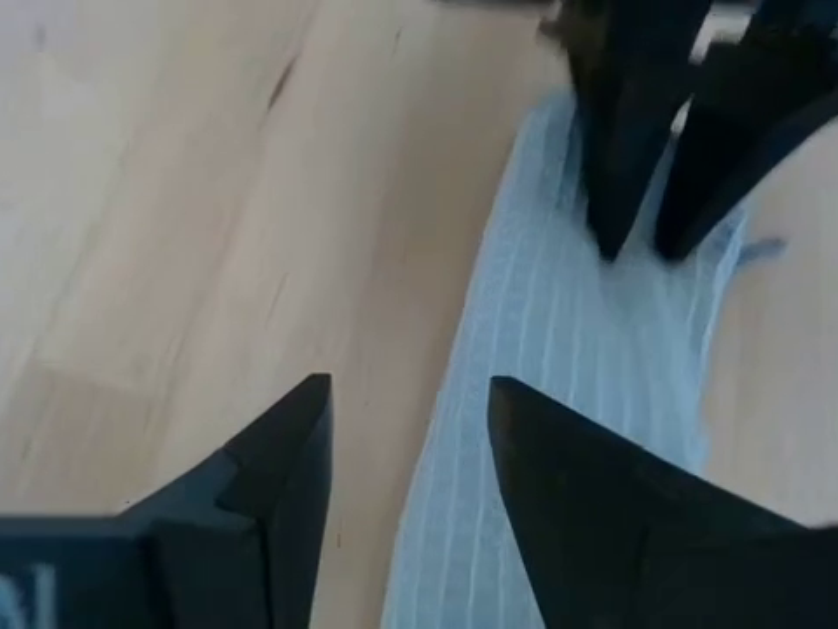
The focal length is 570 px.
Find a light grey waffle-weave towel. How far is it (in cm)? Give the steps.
Position in the image: (587, 325)
Edges: (450, 355), (700, 427)
Size in pixels = √((700 − 450)² + (427 − 355)²) = 260 px
Actual size ≈ 9.2 cm
Distance = focal length × actual size / size in pixels = 570 × 9.2 / 260 = 20.2 cm
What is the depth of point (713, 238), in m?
0.22
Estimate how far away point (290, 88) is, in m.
0.21
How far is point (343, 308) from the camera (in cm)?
19.2
